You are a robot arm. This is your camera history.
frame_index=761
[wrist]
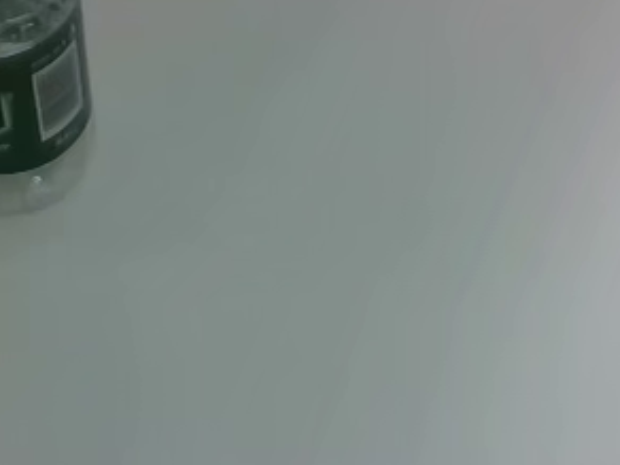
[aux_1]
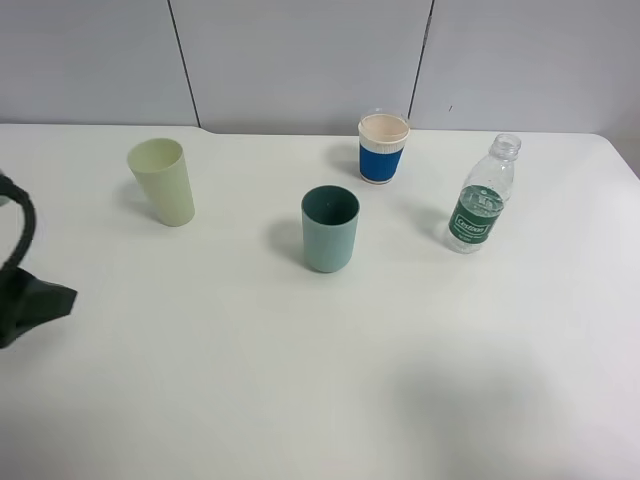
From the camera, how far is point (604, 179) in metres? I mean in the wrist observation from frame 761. 0.474 m.
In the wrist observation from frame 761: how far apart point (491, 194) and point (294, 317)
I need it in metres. 0.091 m.
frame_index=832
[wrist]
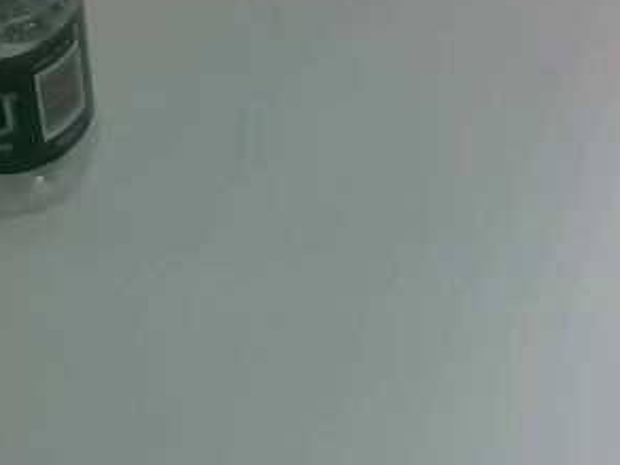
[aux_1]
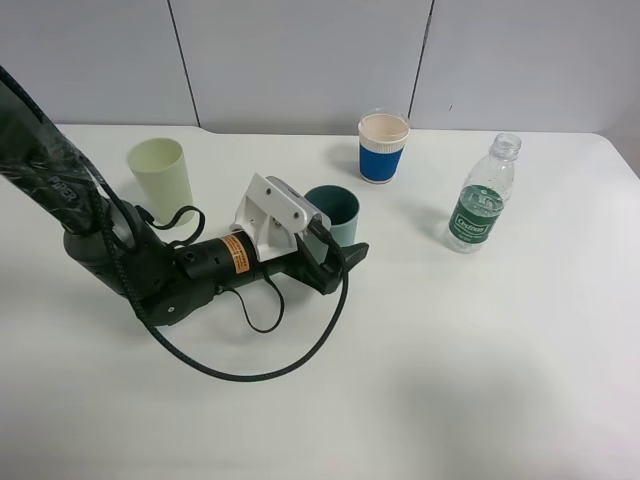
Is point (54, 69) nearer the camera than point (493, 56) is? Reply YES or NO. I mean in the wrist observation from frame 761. YES.
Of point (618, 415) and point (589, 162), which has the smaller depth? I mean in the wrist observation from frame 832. Point (618, 415).
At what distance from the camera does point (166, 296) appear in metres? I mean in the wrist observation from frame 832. 0.427 m.
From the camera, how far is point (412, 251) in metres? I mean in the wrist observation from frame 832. 0.447 m.
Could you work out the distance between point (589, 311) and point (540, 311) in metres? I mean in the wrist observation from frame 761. 0.016 m.
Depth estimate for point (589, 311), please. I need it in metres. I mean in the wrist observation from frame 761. 0.436 m.
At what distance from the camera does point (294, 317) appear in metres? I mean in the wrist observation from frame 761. 0.425 m.
